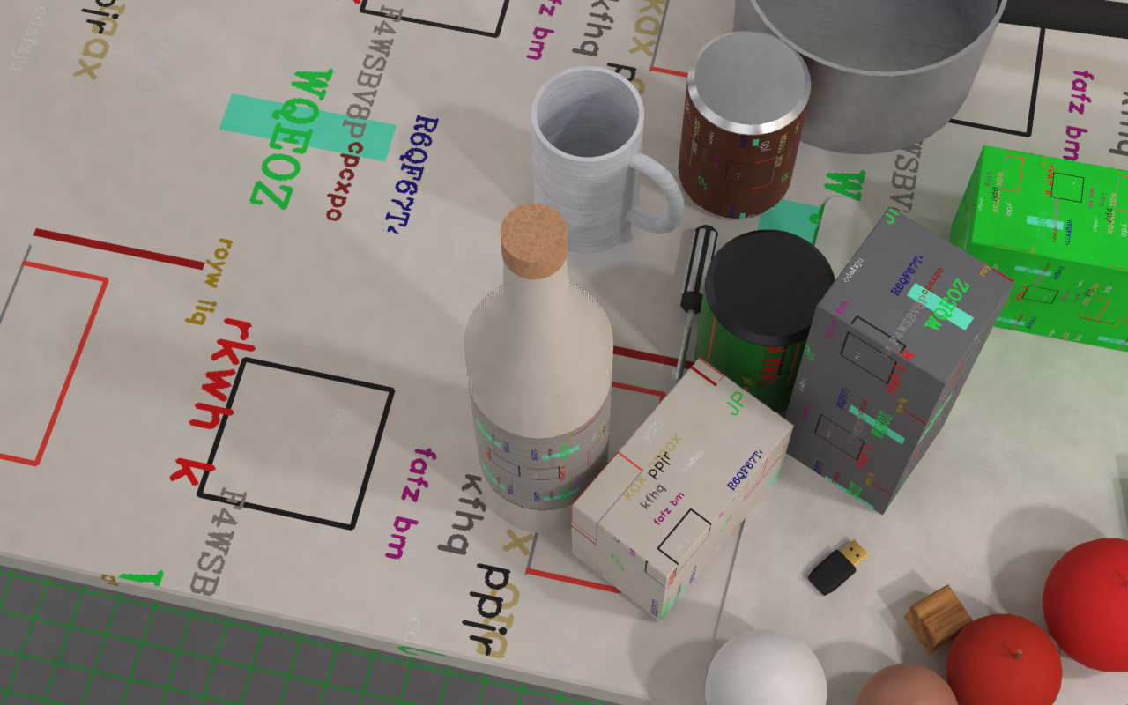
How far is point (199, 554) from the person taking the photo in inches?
40.62

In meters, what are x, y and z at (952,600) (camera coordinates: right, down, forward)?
(0.220, 0.141, 0.989)

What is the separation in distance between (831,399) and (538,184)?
0.782 ft

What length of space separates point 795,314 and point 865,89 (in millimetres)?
183

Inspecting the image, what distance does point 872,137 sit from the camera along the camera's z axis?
44.32 inches

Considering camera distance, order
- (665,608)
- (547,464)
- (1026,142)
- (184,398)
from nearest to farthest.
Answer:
(547,464) < (665,608) < (184,398) < (1026,142)

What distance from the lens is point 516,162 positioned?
45.05 inches

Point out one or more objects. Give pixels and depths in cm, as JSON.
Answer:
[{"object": "can", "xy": [761, 311], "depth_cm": 97.2}, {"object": "screwdriver", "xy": [694, 284], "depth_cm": 108.8}]

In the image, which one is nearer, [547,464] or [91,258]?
[547,464]

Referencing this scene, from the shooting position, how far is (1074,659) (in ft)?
3.20

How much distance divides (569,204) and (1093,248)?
30.8 cm

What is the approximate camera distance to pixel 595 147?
111.9 cm

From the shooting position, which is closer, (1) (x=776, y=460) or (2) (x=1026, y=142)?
(1) (x=776, y=460)

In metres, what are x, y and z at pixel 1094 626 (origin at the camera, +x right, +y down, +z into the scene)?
(0.288, 0.149, 0.947)

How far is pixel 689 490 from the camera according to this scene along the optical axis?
95.5 cm

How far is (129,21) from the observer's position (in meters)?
1.19

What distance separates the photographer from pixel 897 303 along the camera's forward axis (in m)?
0.88

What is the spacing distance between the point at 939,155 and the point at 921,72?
9.8 cm
